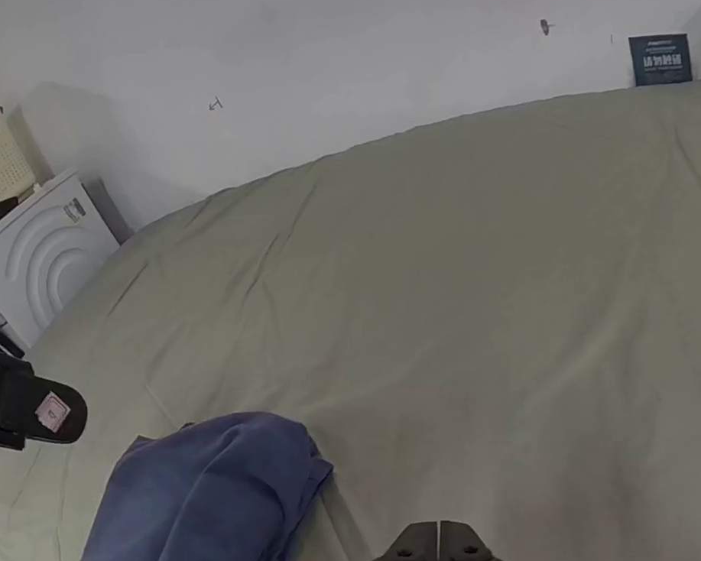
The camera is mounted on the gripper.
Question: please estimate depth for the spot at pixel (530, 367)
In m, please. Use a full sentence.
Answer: Seen from the camera, the spot at pixel (530, 367) lies at a depth of 0.32 metres.

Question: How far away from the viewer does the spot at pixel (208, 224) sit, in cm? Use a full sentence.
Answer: The spot at pixel (208, 224) sits 106 centimetres from the camera.

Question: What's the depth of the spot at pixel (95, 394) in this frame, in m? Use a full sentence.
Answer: The spot at pixel (95, 394) has a depth from the camera of 0.60 metres.

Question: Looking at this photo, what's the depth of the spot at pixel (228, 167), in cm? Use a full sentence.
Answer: Relative to the camera, the spot at pixel (228, 167) sits at a depth of 142 centimetres.

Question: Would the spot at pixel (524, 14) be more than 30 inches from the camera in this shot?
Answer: yep

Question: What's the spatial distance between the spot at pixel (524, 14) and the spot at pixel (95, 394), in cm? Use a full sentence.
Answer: The spot at pixel (524, 14) and the spot at pixel (95, 394) are 124 centimetres apart.

